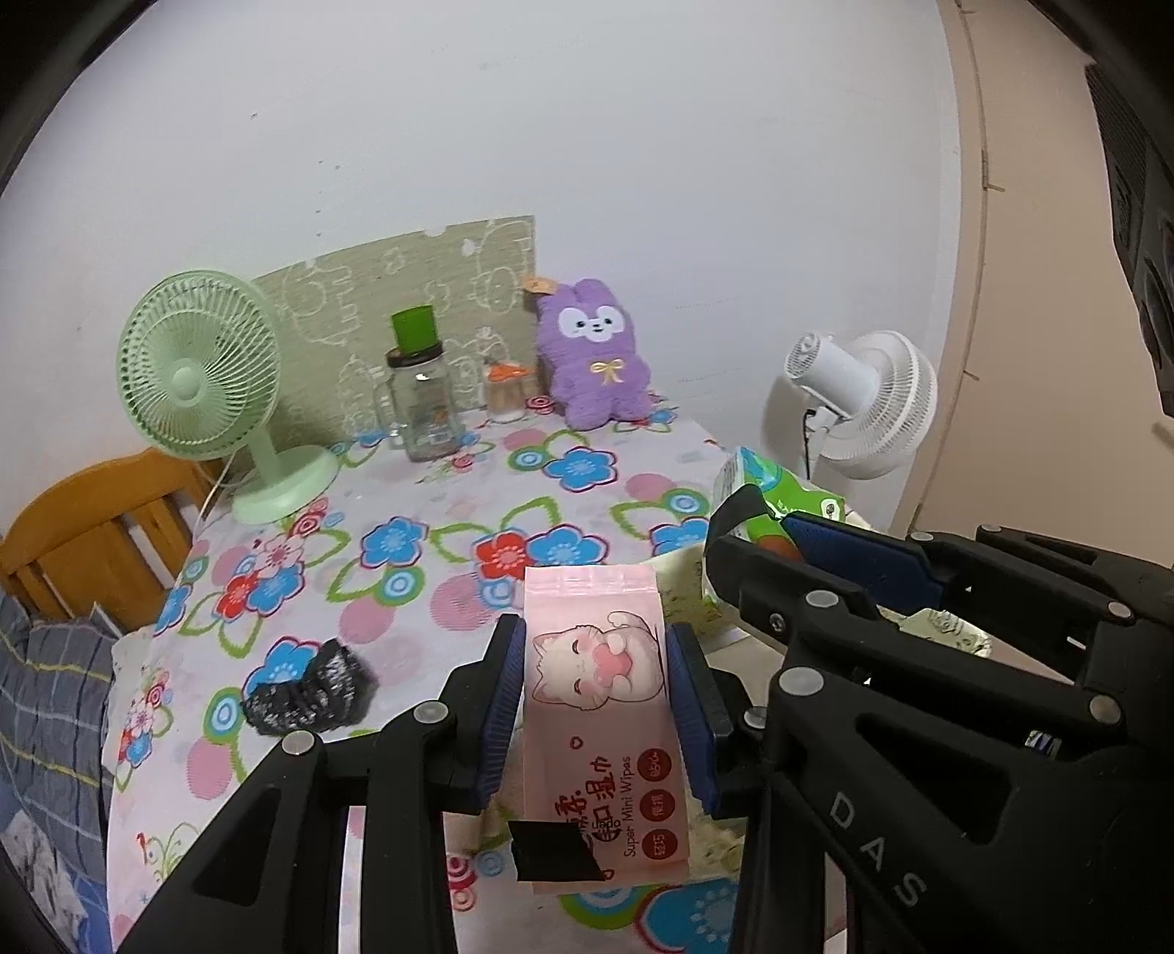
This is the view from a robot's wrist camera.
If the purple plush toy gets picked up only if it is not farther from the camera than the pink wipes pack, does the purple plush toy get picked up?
no
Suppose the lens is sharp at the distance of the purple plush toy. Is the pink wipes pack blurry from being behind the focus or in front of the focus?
in front of the focus
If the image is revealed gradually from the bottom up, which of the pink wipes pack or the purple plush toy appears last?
the purple plush toy
